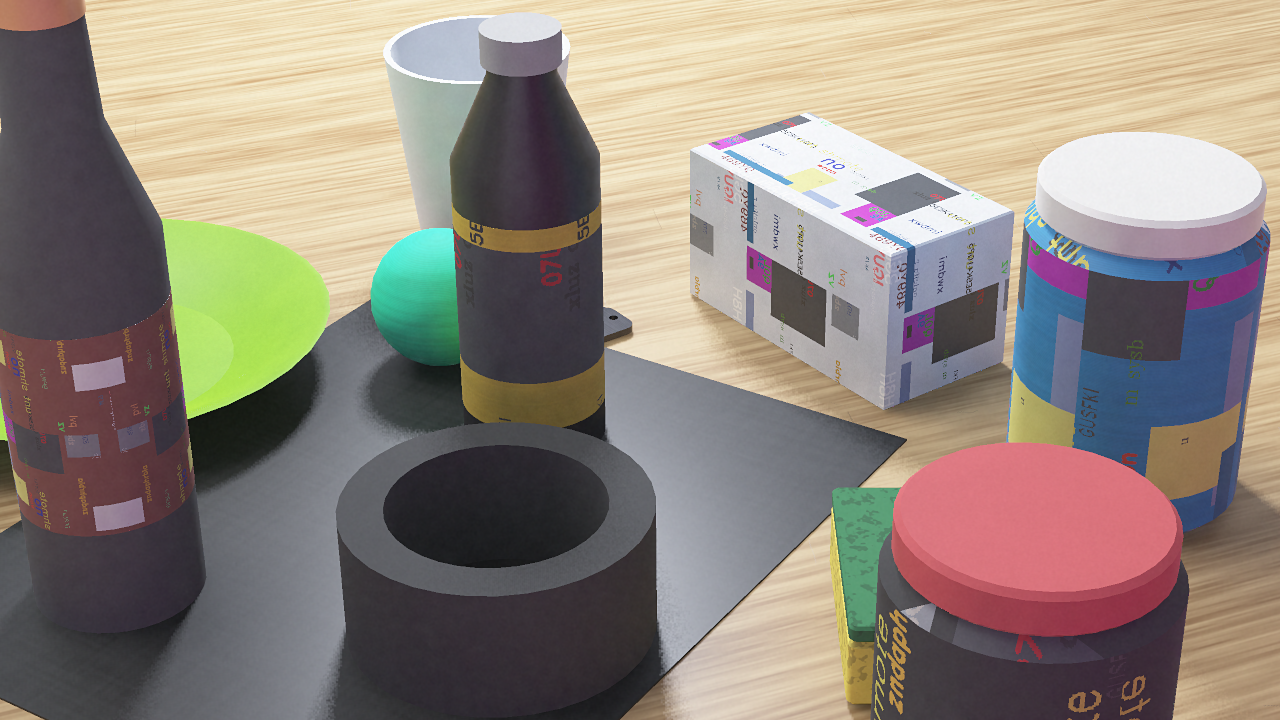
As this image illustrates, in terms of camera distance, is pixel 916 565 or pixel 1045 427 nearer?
pixel 916 565

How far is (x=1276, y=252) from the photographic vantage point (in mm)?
1029

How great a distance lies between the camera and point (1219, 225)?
30.12 inches

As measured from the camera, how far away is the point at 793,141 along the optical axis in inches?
38.20

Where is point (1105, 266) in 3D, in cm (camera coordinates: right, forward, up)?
(15.9, 77.4, 3.2)

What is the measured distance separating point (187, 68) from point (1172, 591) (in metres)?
0.750

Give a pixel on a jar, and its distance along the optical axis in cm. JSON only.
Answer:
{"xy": [1029, 591], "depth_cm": 61.6}

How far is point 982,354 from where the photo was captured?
0.932 metres

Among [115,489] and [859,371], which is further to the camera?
[859,371]

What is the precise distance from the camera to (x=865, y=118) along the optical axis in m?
1.168

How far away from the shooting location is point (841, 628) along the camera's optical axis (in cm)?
76.1

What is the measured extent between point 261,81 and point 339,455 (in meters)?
0.395

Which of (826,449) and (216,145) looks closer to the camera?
(826,449)

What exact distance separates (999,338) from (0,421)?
404 millimetres

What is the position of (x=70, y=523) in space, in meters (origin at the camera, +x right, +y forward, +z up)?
(-0.191, 0.760, -0.055)

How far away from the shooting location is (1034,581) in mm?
620

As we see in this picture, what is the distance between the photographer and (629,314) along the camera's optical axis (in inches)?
38.72

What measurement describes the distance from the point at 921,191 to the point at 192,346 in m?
0.310
